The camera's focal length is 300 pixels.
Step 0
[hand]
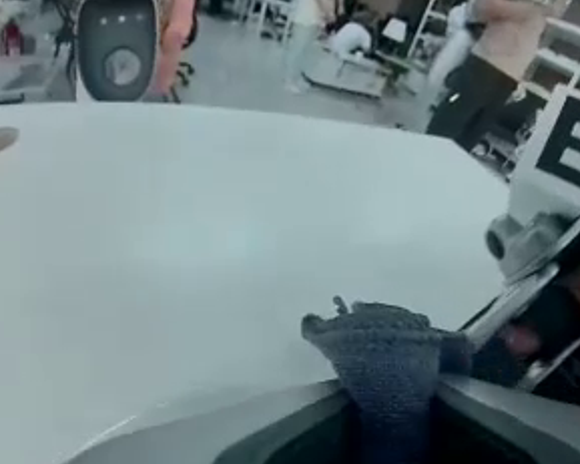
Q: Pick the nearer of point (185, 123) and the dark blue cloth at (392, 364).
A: The dark blue cloth at (392, 364) is closer.
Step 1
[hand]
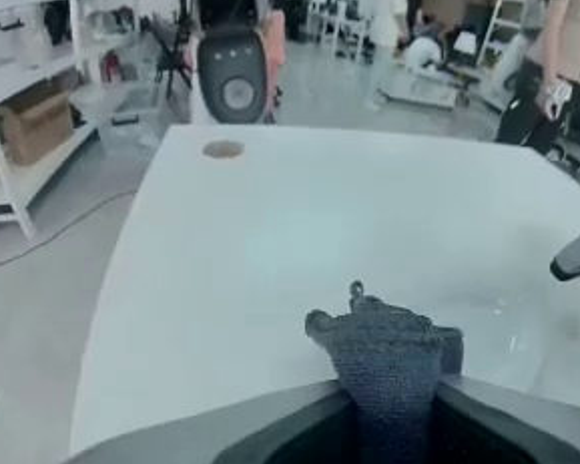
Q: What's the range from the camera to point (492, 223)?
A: Close to 14.2 in.
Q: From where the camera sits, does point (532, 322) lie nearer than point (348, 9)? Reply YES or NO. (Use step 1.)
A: YES.
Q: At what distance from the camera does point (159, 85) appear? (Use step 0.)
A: 68.9 in or so.
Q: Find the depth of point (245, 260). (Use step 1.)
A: Roughly 11.5 in from the viewpoint.
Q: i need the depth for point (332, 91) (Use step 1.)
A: That's 150.9 in.
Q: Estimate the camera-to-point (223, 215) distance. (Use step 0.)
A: Close to 10.6 in.
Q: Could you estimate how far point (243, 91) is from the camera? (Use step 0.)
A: Close to 121.9 in.
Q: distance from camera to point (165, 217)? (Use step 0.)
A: That's 9.9 in.
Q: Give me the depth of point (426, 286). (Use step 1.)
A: 10.9 in.
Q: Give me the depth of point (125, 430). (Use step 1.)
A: The depth is 6.8 in.
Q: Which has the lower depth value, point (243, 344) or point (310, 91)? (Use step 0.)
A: Point (243, 344), I think.
